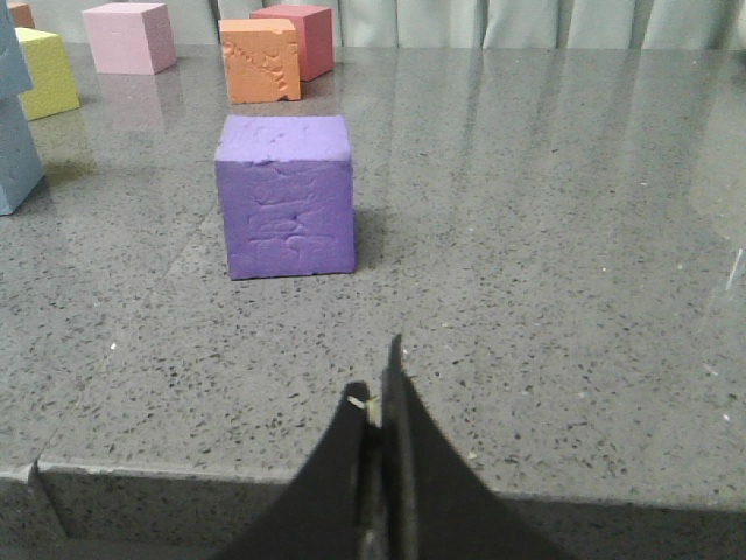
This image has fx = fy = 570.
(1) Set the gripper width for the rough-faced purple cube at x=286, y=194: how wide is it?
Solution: 2 in
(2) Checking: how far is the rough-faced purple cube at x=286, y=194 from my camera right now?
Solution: 10 in
